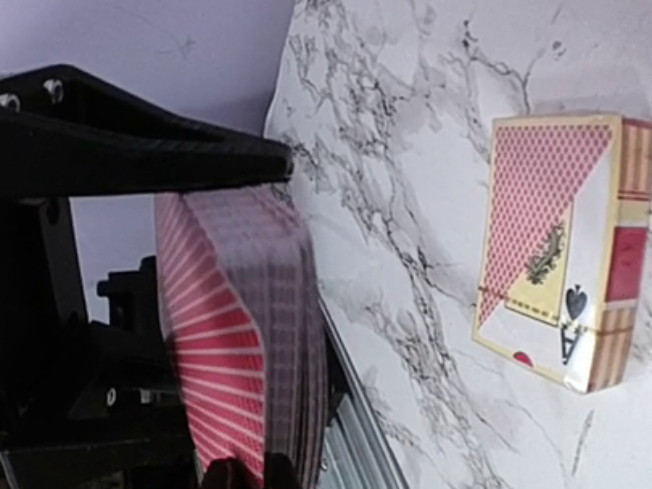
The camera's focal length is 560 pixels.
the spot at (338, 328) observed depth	15.3 inches.
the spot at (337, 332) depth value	15.3 inches.
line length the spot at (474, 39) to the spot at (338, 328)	8.6 inches.
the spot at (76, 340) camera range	5.6 inches.
